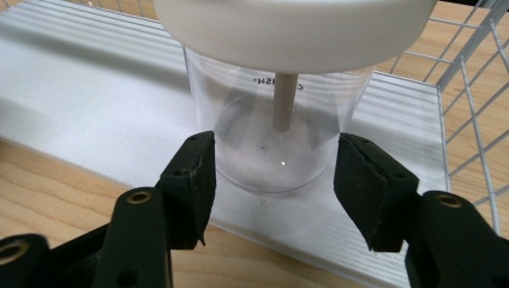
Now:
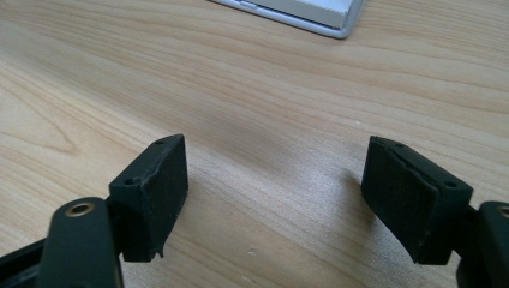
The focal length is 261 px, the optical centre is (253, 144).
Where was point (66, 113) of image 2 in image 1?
out of view
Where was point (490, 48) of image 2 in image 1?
out of view
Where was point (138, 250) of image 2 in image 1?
on the gripper
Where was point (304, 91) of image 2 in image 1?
out of view
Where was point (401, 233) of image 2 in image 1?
on the gripper
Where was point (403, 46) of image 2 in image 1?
out of view
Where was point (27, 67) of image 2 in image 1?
out of view
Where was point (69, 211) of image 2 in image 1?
on the gripper
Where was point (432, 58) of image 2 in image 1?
out of view
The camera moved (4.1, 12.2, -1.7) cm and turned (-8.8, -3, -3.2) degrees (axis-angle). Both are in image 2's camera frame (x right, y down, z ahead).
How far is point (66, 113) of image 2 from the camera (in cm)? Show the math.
Same point in image 1: out of view, so can't triangulate
Depth by eye ≈ 12.2 cm
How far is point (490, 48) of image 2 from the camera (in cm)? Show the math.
Same point in image 1: out of view, so can't triangulate
Depth by eye ≈ 14.4 cm
